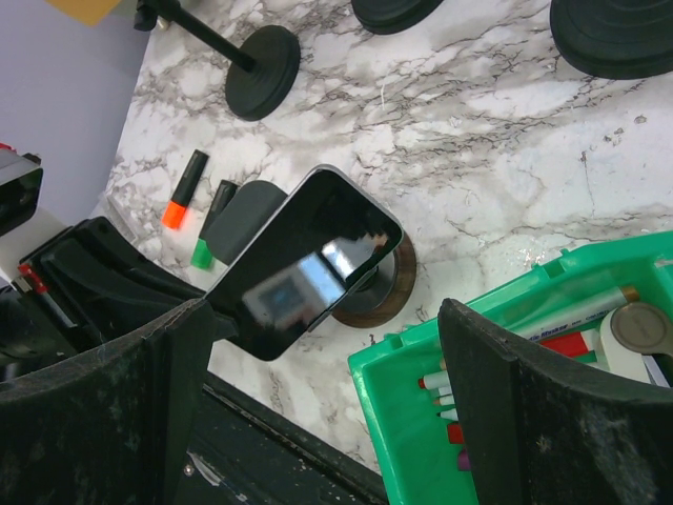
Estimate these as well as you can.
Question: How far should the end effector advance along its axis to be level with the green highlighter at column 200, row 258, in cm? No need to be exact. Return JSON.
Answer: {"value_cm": 22}

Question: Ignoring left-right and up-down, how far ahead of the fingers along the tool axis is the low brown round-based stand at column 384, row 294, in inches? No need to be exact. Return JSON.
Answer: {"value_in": 4}

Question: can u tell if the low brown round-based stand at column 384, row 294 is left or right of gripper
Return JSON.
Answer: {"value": "right"}

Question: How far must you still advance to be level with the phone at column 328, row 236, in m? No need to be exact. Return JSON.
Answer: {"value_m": 0.09}

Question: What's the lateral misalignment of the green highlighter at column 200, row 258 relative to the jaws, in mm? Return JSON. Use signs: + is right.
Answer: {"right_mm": -152}

